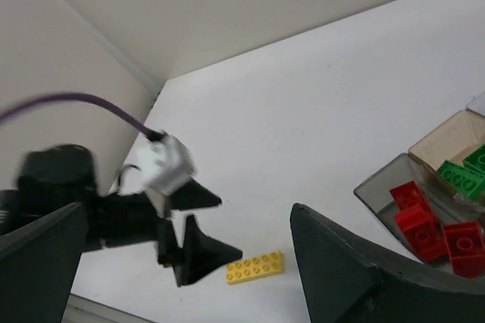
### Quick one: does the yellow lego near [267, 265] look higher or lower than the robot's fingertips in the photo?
Lower

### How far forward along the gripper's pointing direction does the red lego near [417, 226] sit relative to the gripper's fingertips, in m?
0.122 m

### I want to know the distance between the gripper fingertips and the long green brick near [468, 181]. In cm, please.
39.9 cm

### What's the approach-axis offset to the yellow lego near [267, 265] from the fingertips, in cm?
14.7 cm

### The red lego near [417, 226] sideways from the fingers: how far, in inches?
Right 9.6 in

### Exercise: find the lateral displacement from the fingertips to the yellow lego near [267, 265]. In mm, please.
Right 103 mm

